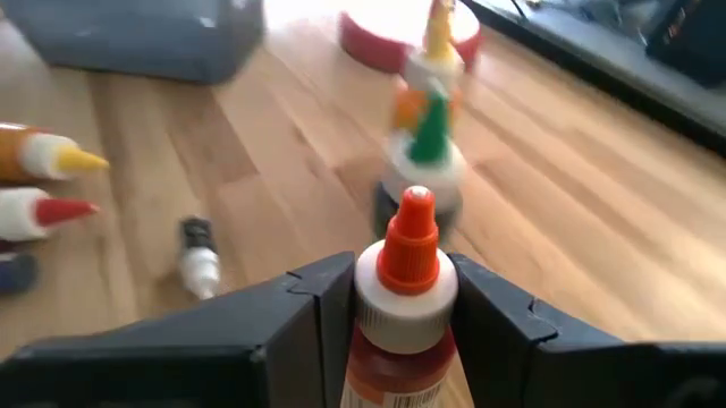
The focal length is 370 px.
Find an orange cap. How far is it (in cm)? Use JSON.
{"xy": [410, 255], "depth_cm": 8.2}
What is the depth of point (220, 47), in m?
0.305
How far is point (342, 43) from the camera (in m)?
0.376
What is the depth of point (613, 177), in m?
0.270
